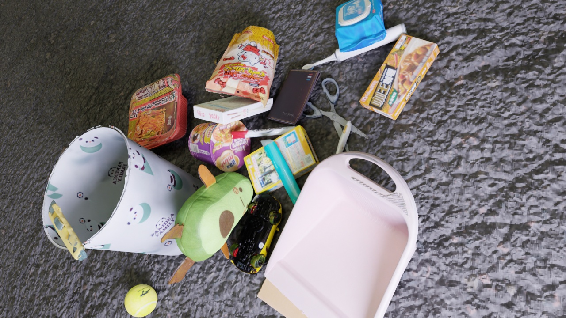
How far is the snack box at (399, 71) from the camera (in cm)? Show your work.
Endpoints: (422, 39), (375, 112)
Physical size ≈ 16.0 cm
Apparent size = √((422 − 375)² + (112 − 39)²) = 87 px
Focal length ≈ 410 px
Distance = focal length × physical size / apparent size = 410 × 16.0 / 87 = 75.4 cm
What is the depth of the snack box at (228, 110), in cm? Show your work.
Endpoints: (195, 117), (273, 98)
Physical size ≈ 16.8 cm
Apparent size = √((273 − 195)² + (117 − 98)²) = 80 px
Distance = focal length × physical size / apparent size = 410 × 16.8 / 80 = 86.1 cm
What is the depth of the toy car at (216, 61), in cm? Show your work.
Endpoints: (219, 53), (226, 97)
Physical size ≈ 10.6 cm
Apparent size = √((226 − 219)² + (97 − 53)²) = 45 px
Distance = focal length × physical size / apparent size = 410 × 10.6 / 45 = 96.6 cm
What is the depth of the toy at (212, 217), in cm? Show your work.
Endpoints: (233, 172), (174, 283)
Physical size ≈ 23.1 cm
Apparent size = √((233 − 174)² + (283 − 172)²) = 126 px
Distance = focal length × physical size / apparent size = 410 × 23.1 / 126 = 75.2 cm
